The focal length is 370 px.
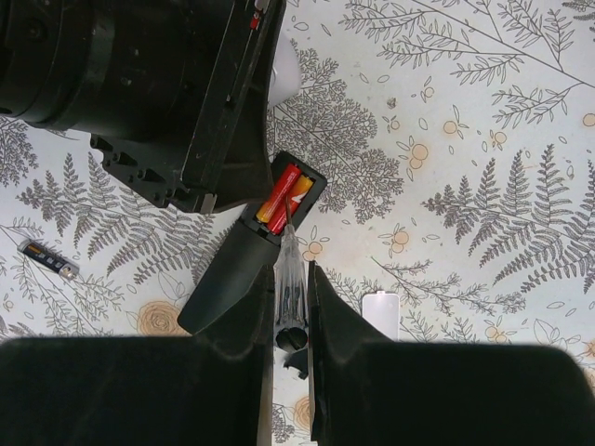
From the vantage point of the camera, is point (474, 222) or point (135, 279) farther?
point (135, 279)

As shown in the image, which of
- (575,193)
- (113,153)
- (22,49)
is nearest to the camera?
(22,49)

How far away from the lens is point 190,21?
130mm

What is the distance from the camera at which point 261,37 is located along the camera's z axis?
5.52 inches

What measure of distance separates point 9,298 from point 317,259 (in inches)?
9.52

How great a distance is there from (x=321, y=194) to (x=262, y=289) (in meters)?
0.14

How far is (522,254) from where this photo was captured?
10.12 inches

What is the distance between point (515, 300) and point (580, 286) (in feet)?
0.15

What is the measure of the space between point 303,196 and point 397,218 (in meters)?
0.07

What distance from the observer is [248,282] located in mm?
259

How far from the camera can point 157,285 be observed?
27.4cm

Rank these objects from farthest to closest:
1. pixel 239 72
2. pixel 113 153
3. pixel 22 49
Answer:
1. pixel 113 153
2. pixel 239 72
3. pixel 22 49

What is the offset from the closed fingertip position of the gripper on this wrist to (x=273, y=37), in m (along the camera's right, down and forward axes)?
(-0.009, -0.099, 0.004)

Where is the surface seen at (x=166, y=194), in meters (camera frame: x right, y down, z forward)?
(-0.052, -0.013, 0.145)

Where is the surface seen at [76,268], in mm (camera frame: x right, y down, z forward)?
(-165, 31, 270)

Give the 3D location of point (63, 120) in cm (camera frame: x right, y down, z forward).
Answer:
(-7.4, -3.4, 11.4)

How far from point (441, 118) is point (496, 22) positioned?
6.2cm

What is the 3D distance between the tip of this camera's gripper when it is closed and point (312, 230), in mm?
110

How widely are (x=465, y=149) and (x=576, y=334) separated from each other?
170mm

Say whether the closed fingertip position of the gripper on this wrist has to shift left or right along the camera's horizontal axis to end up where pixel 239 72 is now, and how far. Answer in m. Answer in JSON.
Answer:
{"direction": "left", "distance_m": 0.020}

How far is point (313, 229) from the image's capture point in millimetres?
257

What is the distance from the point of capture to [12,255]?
0.890 feet

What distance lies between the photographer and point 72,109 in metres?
0.11

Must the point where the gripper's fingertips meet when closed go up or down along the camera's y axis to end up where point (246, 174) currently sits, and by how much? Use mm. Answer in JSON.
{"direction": "up", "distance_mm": 48}

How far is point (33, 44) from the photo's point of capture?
0.09 metres
